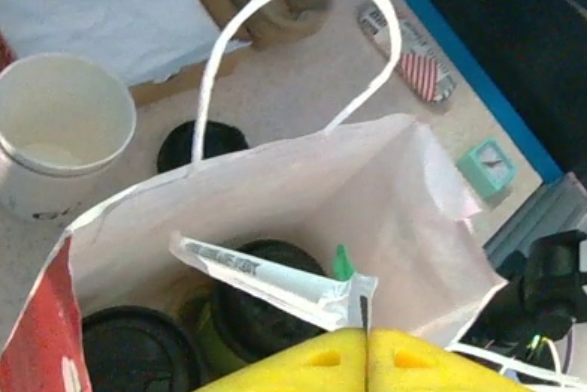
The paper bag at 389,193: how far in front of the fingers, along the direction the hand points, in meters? Approx. 0.256 m.
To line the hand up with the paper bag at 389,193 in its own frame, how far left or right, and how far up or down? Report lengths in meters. Right by 0.014 m, down by 0.126 m.
